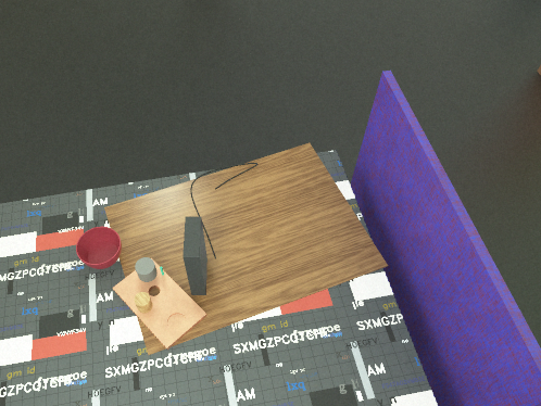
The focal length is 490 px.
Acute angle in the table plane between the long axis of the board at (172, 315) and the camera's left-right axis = 44°
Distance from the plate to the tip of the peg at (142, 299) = 3.8 cm
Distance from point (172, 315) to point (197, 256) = 19.4 cm
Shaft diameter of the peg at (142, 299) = 3.5 cm
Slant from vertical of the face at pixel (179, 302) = 90°
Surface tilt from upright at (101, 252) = 90°
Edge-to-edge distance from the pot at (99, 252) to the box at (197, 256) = 17.0 cm
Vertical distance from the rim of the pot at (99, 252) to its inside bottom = 4.6 cm
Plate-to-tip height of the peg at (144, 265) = 3.8 cm
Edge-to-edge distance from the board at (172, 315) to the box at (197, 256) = 0.8 cm
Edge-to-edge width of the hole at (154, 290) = 2.7 cm
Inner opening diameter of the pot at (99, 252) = 10.1 cm
